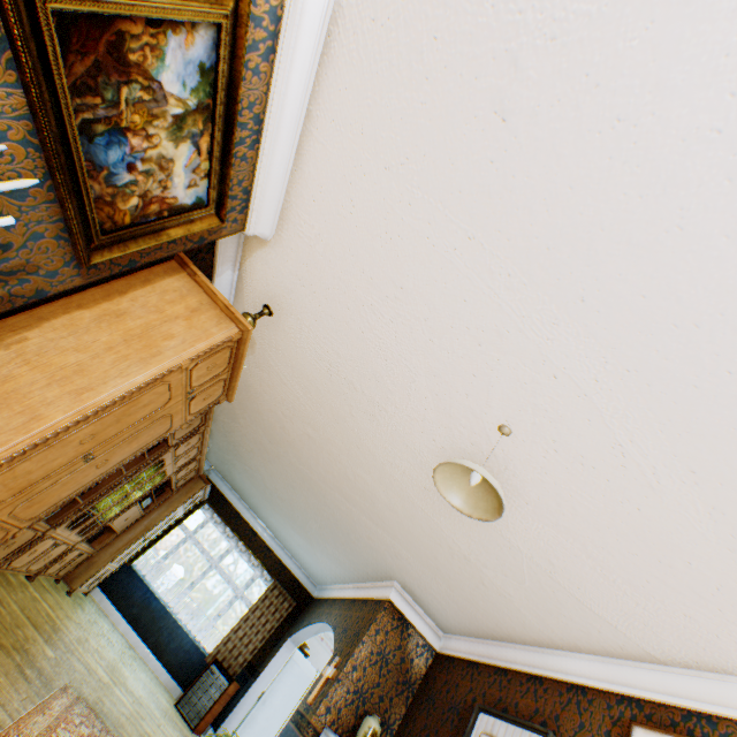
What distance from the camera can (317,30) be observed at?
207 cm

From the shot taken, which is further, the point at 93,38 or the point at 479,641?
the point at 479,641

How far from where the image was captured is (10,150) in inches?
61.3

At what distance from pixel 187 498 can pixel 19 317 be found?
18.4 ft

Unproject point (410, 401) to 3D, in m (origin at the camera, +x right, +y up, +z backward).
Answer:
(0.38, -0.29, -3.29)

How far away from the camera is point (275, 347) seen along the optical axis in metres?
4.27

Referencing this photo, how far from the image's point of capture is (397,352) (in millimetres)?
3076

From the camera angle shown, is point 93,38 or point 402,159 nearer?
point 93,38

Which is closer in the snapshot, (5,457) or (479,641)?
(5,457)

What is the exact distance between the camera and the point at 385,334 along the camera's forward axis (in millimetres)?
3057

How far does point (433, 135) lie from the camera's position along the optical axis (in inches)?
79.6

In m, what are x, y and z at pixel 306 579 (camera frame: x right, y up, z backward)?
(-1.50, -5.13, -8.95)

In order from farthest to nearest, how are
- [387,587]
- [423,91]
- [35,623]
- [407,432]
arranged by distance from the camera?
[387,587] > [35,623] > [407,432] > [423,91]

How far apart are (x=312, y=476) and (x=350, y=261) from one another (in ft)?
12.3

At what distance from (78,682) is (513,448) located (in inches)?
194

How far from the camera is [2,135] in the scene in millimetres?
1500

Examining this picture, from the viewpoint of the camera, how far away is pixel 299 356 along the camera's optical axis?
13.3 ft

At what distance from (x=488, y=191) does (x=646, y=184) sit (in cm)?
70

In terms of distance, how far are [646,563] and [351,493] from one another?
3301 mm

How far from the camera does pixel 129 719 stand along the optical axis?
14.0 ft

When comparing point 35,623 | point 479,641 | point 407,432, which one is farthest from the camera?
point 479,641

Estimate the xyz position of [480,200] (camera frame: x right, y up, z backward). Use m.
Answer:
(0.62, 0.93, -2.05)

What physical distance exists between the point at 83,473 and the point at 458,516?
11.1 feet
